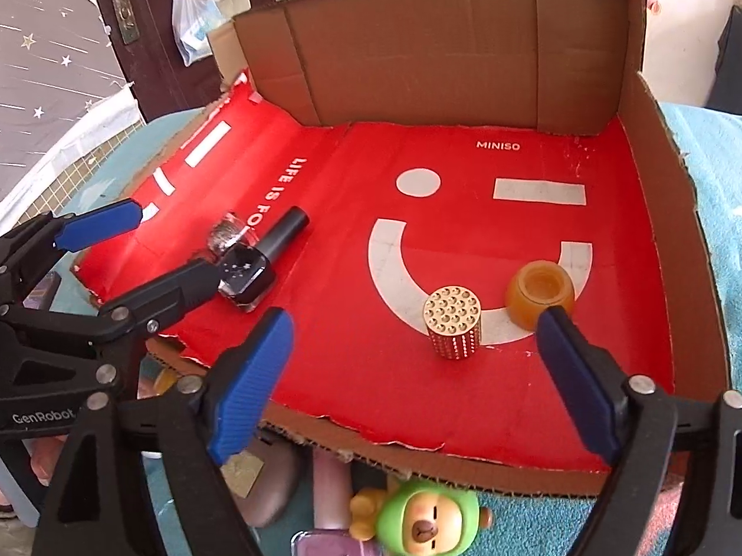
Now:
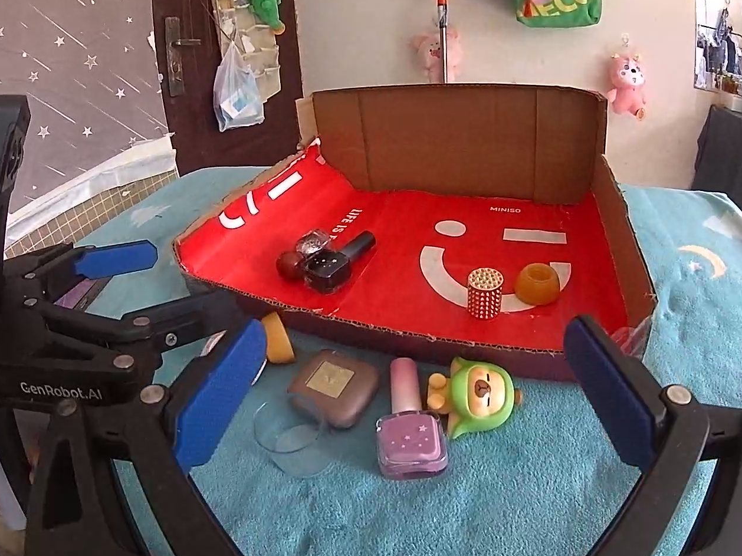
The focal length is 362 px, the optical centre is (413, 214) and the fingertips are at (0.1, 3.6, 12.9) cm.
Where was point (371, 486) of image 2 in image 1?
out of view
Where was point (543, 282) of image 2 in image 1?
[547, 302]
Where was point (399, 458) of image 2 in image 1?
out of view
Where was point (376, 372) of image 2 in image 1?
[293, 462]
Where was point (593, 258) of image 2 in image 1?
[624, 234]
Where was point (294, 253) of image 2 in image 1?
[207, 251]
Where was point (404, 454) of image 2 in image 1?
out of view
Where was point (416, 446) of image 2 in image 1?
out of view
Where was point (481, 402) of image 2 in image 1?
[423, 547]
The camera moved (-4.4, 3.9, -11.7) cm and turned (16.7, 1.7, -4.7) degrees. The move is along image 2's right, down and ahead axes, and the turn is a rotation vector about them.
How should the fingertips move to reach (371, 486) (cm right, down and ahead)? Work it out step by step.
Same point in image 1: out of view, so can't triangulate
Depth by eye ~ 15.0 cm
Right of the camera ~ -2.2 cm
Down from the camera ~ 14.3 cm
Offset = (right, down, depth) - fingertips = (-2.2, 14.3, 15.0) - (0.1, 3.6, 12.9) = (-2.3, 10.7, 2.1) cm
Between the fingers? no
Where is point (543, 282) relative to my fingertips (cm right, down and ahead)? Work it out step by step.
Same point in image 1: (547, 302)
Lens distortion: small
Without the rotation = (547, 302) rotated by (-16.7, -1.7, 4.7) degrees = (538, 436)
Shift in y = 436 - 282 = 154 px
Pixels from centre = 436 - 214 = 222 px
Depth = (focal length * move down - pixels from centre * move ahead) / shift = (362 * 3.9 - 222 * (-11.7)) / 154 = (1411.8 - (-2597.4)) / 154 = 4009.2 / 154 = 26.0 cm
Right of the camera ~ 9.9 cm
Down from the camera ~ 5.2 cm
Offset = (right, down, depth) - fingertips = (9.9, 5.2, 26.0) - (0.1, 3.6, 12.9) = (9.8, 1.6, 13.1) cm
Between the fingers? no
